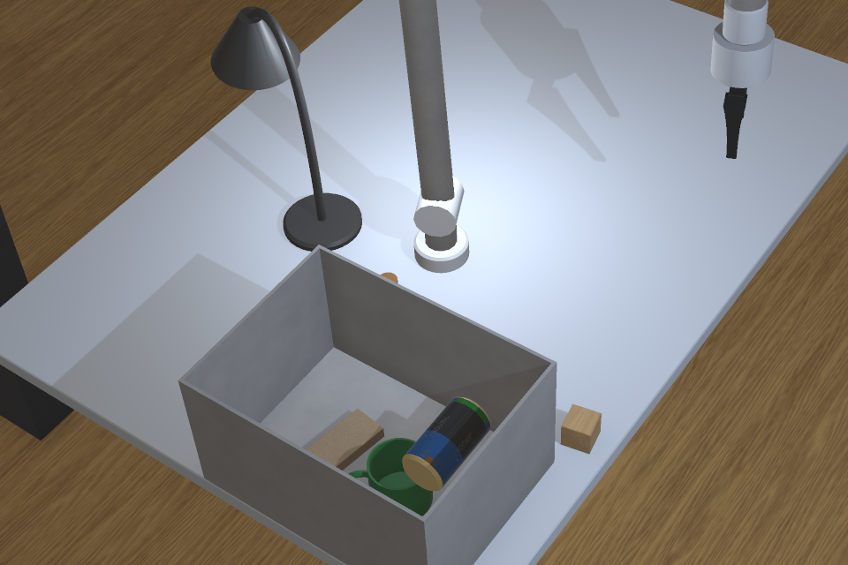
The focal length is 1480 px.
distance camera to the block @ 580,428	2.09 meters
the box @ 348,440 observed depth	2.12 meters
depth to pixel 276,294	2.06 meters
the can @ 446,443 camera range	1.95 meters
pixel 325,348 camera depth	2.25 meters
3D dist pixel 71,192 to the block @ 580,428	2.04 meters
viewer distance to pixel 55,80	4.05 meters
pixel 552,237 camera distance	2.41 meters
